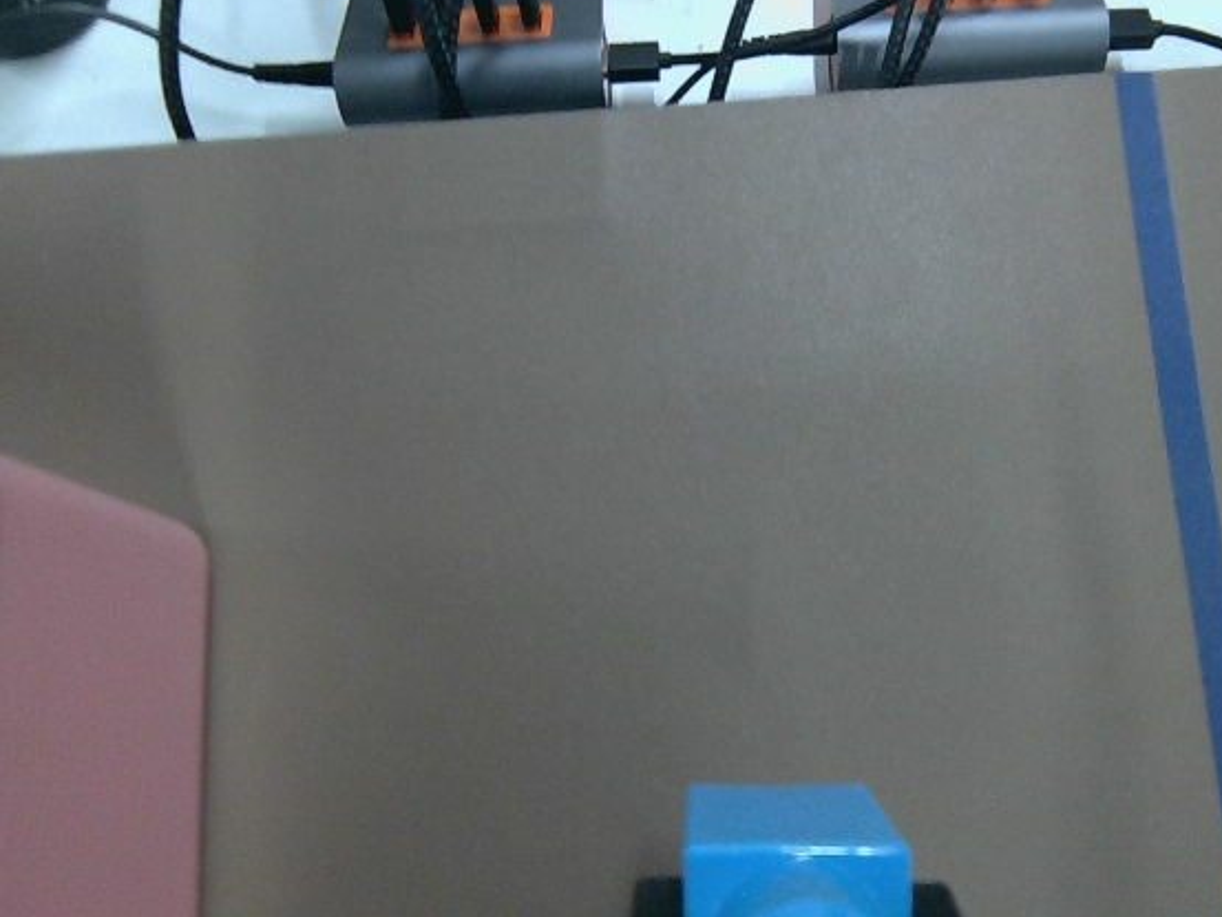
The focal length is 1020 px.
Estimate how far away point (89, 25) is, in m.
0.40
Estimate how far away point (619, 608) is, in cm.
24.2
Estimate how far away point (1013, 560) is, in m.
0.24
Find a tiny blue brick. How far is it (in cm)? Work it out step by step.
Position in the image: (774, 851)
Opposite edges: (686, 851), (909, 851)
Size in pixels = 909 − 686 = 223 px
Real size ≈ 3.3 cm
Distance = focal length × real size / size in pixels = 1020 × 3.3 / 223 = 15.1 cm
